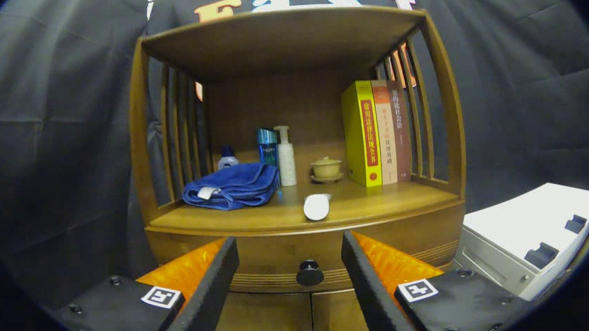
Question: Tell me if the surface at x=256, y=201 is farther away than the surface at x=132, y=90. (Y/N)
Answer: Y.

Question: Which is more close to camera, the surface at x=455, y=32 or the surface at x=377, y=43? Tell me briefly.
Answer: The surface at x=377, y=43 is nearer the lens.

Question: Can you tell how far the surface at x=306, y=186 is from the camera? Measure in inches. Tell me briefly.
Answer: It's roughly 24.8 inches from the lens.

